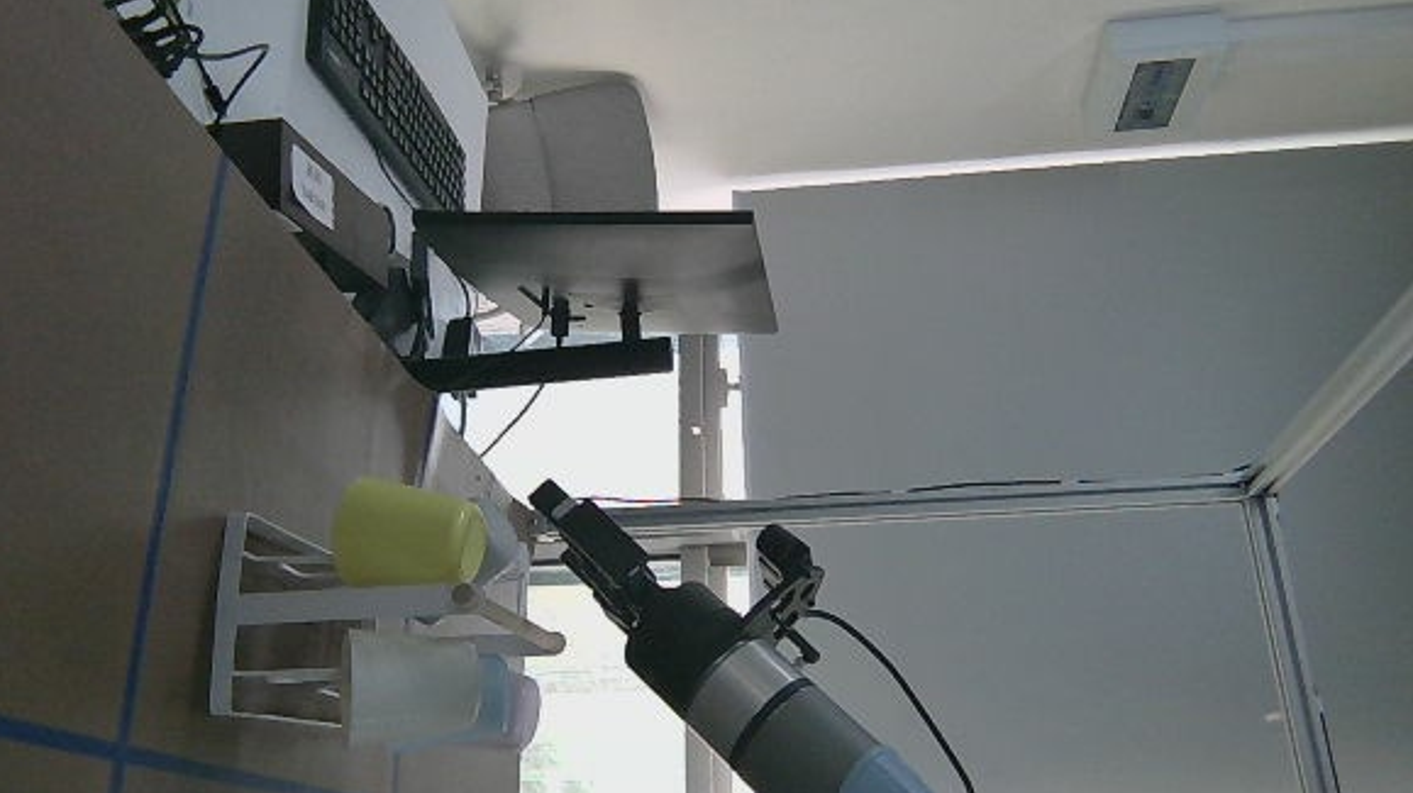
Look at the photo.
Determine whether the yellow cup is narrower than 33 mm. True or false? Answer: false
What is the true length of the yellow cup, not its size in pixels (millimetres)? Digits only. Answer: 100
